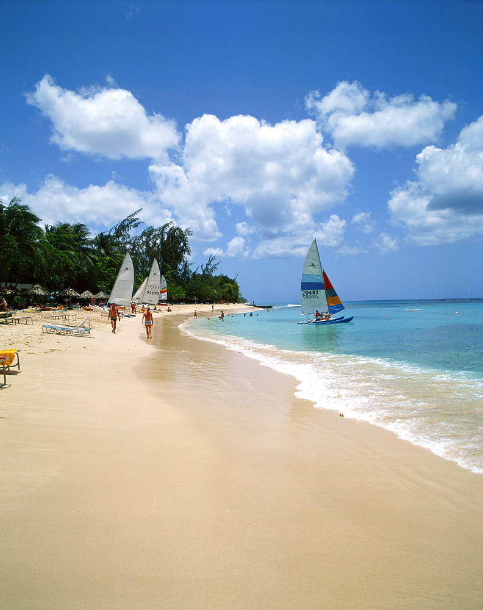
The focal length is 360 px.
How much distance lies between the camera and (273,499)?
3289mm

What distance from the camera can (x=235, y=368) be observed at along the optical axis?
37.0ft

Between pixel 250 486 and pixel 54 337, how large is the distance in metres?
13.3

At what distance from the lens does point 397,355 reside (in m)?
15.0

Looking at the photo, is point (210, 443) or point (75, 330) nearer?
point (210, 443)

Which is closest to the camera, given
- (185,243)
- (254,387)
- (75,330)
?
(254,387)

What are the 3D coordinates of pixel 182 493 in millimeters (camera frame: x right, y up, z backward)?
(-535, -1711, -3258)

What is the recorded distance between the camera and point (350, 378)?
9.88m

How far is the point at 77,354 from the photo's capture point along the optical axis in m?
10.9

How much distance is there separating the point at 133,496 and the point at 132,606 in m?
1.13

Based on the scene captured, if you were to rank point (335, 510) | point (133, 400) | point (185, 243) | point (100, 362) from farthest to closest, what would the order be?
point (185, 243) > point (100, 362) > point (133, 400) > point (335, 510)

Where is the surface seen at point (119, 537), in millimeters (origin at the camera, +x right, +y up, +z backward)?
(-878, -1670, -2570)

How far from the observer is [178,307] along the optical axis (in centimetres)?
6216

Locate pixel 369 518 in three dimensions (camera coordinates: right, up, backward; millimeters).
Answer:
(1102, -1844, -3090)

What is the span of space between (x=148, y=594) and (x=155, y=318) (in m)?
39.4

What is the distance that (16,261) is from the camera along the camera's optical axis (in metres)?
30.9

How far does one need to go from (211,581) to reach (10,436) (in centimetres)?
303

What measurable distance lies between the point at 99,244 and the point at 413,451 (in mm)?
49772

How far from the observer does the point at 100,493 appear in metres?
3.12

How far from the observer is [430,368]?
12078 millimetres

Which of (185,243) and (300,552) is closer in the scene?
(300,552)

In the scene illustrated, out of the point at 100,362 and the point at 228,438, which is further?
the point at 100,362

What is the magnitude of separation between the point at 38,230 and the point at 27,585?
32.4m
